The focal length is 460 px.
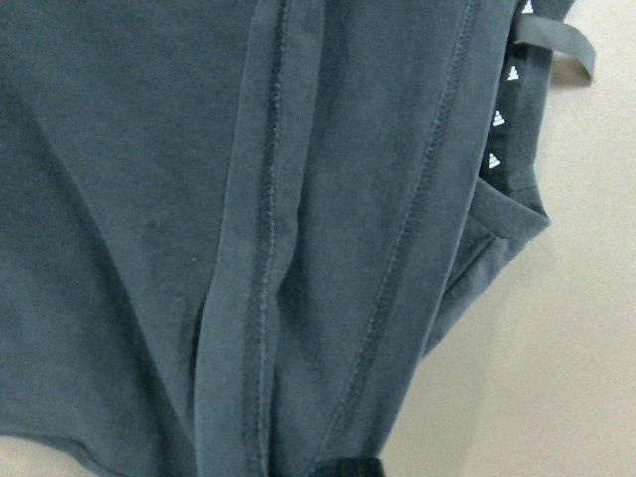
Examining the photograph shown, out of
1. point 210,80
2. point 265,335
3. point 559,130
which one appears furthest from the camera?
point 559,130

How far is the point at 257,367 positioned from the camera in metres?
0.168

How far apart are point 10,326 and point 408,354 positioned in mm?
152

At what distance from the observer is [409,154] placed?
18.5 centimetres

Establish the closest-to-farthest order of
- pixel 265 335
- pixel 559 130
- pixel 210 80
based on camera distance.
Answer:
pixel 265 335 → pixel 210 80 → pixel 559 130

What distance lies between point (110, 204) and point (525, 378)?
7.71 inches

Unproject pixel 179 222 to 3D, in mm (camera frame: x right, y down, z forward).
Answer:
(-56, -6, 183)

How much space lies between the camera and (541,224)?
198mm

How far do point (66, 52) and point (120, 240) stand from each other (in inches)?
3.16

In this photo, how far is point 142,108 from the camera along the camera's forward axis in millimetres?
189

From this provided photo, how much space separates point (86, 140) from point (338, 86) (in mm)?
104

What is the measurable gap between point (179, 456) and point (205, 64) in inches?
6.26

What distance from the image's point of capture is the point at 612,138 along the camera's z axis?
221 millimetres

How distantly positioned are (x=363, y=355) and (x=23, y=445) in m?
0.140

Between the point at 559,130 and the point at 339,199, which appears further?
the point at 559,130

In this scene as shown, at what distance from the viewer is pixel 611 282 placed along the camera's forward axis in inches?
8.61

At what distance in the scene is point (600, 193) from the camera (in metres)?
0.219

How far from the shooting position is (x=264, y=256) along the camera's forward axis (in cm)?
17.8

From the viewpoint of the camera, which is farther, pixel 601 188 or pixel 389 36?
pixel 601 188

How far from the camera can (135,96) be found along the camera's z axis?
0.189 m

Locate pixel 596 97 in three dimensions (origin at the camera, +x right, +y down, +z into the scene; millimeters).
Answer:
(133, -67, 220)

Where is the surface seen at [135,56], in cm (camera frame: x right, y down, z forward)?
(-7.6, -7.5, 19.0)

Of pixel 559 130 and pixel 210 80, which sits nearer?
pixel 210 80
